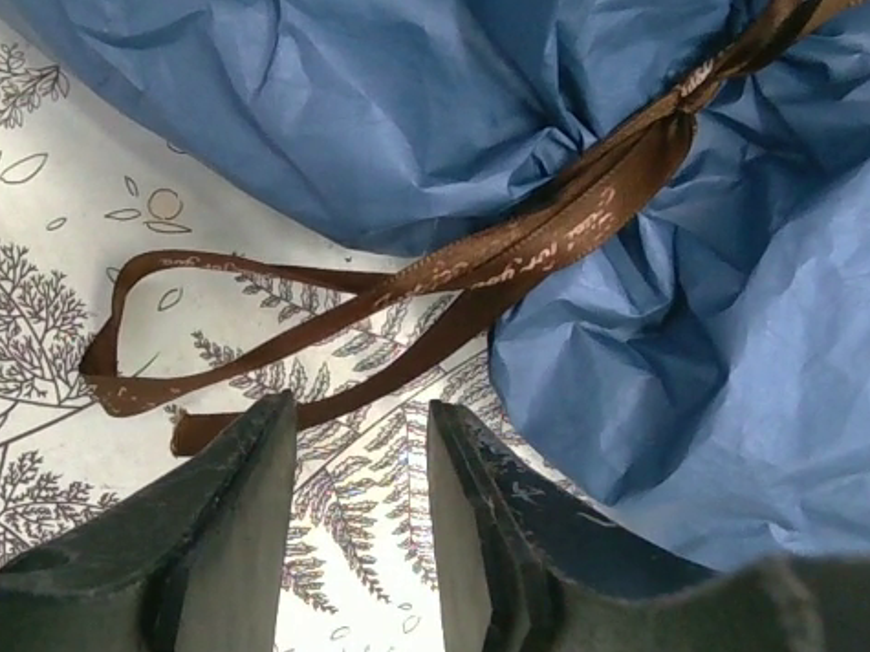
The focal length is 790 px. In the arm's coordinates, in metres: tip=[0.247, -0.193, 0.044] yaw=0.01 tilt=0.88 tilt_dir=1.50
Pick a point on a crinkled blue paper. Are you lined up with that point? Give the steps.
Crinkled blue paper: at (828, 370)
Going straight down, the gripper lands at: (347, 405)
Gap right in the image ≈ 0.076 m
Gap up in the image ≈ 0.010 m
Image right, in the arm's axes = (cos(yaw), sin(yaw)) = (cos(0.01), sin(0.01)) = (1.000, 0.010)
Image up, in the arm's axes = (-sin(yaw), cos(yaw)) = (-0.010, 1.000)
Move = gap right × image right + gap up × image up = 0.076 × (1.000, 0.010) + 0.010 × (-0.010, 1.000) = (0.076, 0.011) m
New position = tip + move = (0.247, -0.193) + (0.076, 0.011) = (0.323, -0.182) m
Distance to move = √(0.076² + 0.011²) = 0.077 m
Lined up (within 0.02 m)? 0.077 ≥ 0.02, so no
